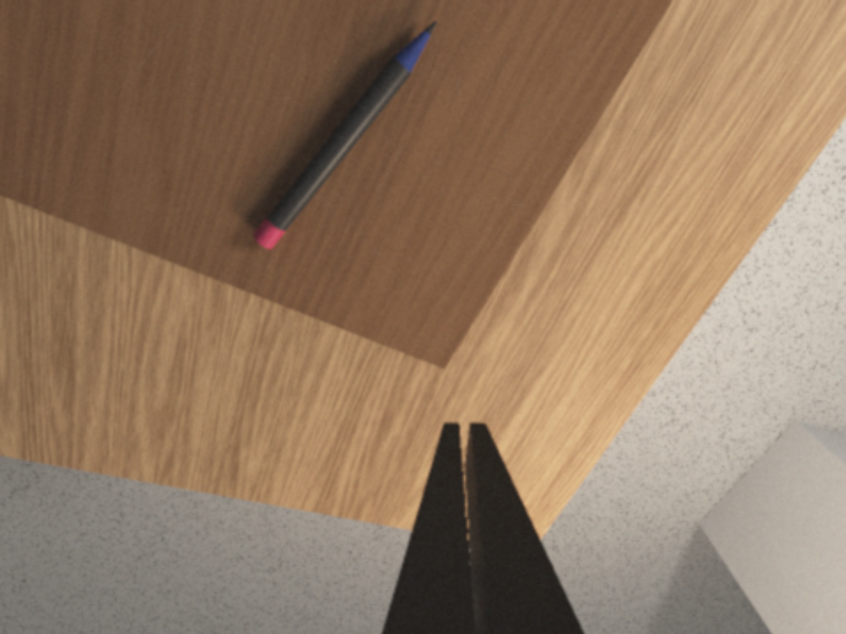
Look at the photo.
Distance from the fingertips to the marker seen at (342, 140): 19.7 cm.
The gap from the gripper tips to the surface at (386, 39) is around 21.9 cm.
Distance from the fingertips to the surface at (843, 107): 32.6 cm.
